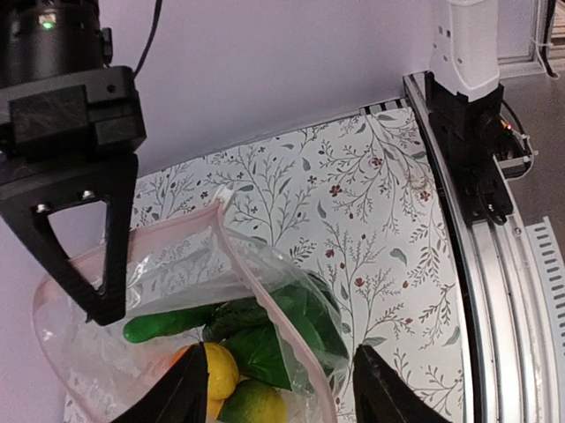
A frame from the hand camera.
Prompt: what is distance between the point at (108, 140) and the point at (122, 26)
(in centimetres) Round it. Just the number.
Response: 48

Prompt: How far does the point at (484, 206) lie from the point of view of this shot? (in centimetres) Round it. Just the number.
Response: 31

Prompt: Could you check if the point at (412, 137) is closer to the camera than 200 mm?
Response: No.

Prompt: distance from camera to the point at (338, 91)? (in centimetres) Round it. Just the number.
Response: 53

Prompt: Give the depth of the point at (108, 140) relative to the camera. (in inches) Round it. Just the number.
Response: 4

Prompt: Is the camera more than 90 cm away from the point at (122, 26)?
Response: No.

